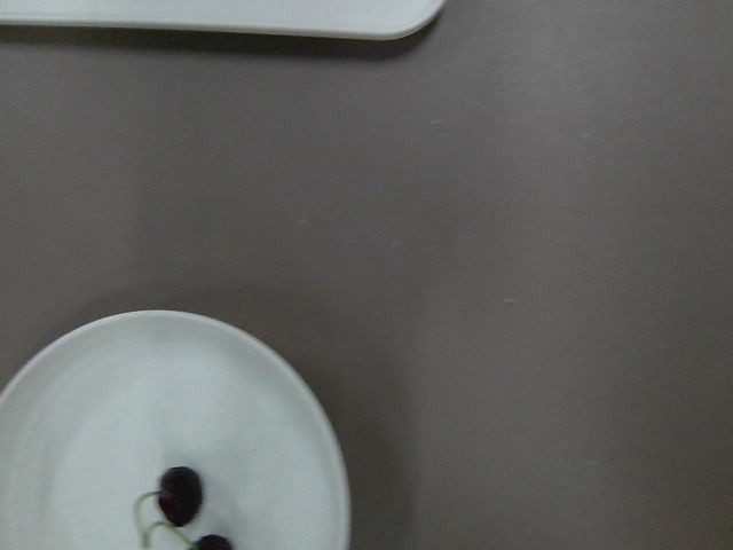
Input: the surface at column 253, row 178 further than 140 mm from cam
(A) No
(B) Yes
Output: B
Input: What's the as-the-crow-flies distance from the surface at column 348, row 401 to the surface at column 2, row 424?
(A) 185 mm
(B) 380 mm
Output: A
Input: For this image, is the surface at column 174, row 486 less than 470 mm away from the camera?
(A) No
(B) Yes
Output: B
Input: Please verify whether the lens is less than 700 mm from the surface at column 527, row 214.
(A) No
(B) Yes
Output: B
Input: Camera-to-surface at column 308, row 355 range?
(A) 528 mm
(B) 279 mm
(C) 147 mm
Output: B
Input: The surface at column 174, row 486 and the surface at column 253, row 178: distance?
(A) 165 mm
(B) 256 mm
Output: A
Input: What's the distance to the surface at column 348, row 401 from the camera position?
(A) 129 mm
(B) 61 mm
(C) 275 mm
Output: C
